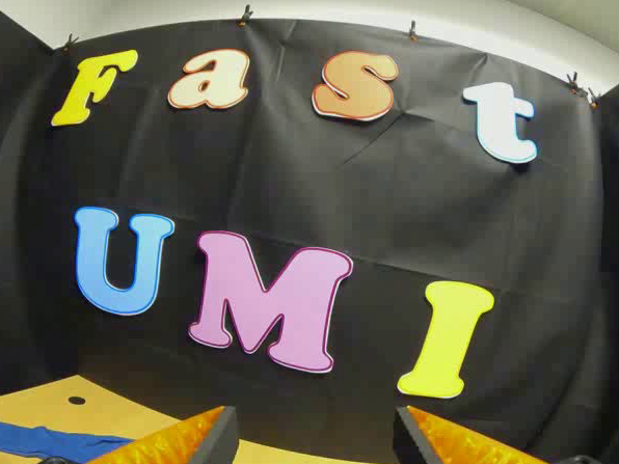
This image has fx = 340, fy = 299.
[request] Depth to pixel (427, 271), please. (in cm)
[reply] In this image, the depth of pixel (427, 271) is roughly 65.5 centimeters.
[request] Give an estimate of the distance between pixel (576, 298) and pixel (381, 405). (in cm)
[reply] The actual distance between pixel (576, 298) and pixel (381, 405) is close to 56.2 centimeters.
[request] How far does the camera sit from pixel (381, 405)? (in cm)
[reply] The distance between the lens and pixel (381, 405) is 65.3 centimeters.
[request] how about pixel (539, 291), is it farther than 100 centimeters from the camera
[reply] no
